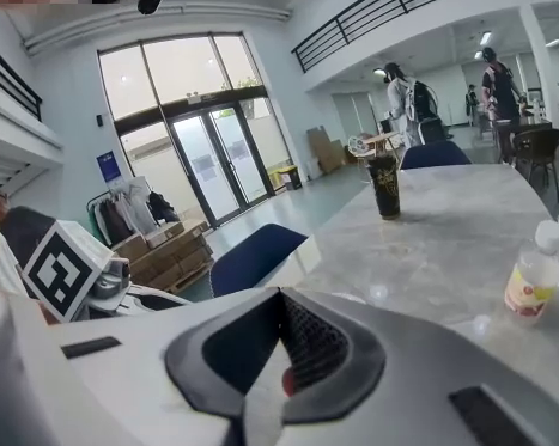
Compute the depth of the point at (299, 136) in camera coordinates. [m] 3.92
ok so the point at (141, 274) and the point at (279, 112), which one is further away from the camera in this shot point at (279, 112)
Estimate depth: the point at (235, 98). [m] 3.28
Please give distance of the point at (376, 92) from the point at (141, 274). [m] 6.90
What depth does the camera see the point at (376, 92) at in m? 4.30
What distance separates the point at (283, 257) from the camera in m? 0.56
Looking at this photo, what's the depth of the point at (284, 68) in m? 3.45
